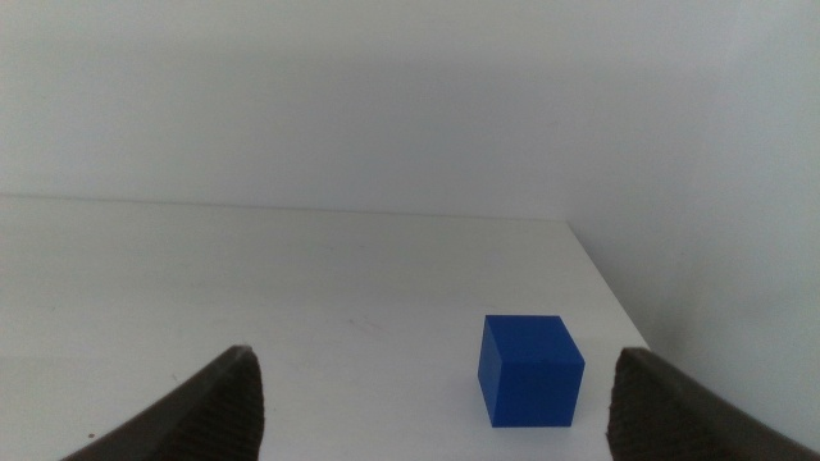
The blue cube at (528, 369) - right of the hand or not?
Yep.
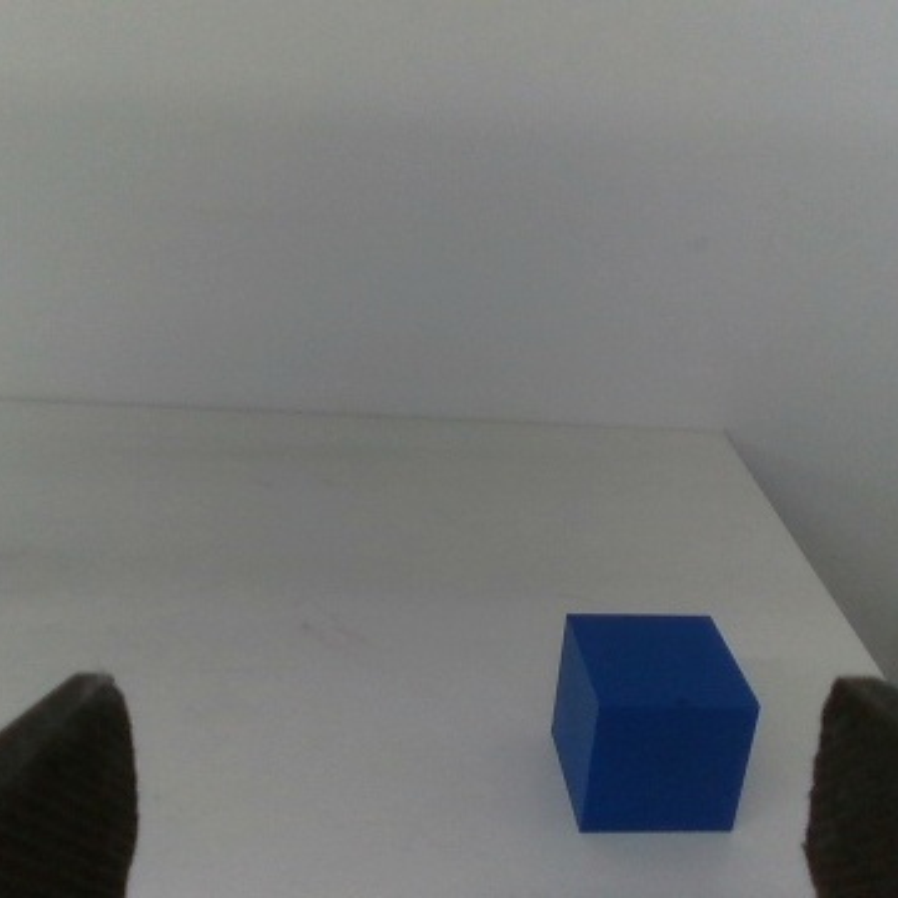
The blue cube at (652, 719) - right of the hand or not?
Yep.
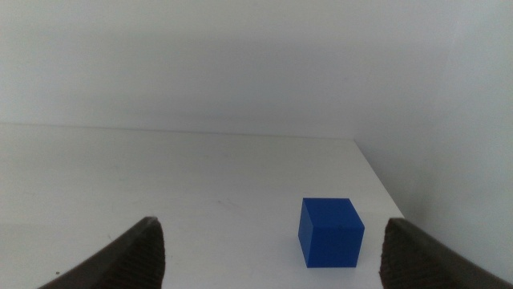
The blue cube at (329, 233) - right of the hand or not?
Yep.
